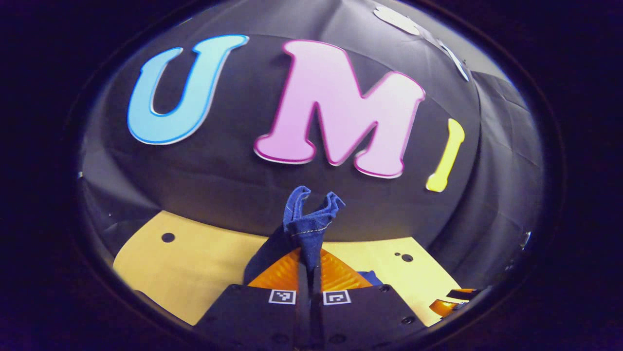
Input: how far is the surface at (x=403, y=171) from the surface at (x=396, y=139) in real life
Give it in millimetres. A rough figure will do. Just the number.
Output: 104
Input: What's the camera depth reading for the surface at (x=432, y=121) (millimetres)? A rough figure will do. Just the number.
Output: 295
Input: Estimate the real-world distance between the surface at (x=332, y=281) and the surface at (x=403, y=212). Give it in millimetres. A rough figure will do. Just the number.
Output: 476
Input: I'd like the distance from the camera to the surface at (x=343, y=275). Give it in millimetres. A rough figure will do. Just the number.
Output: 85
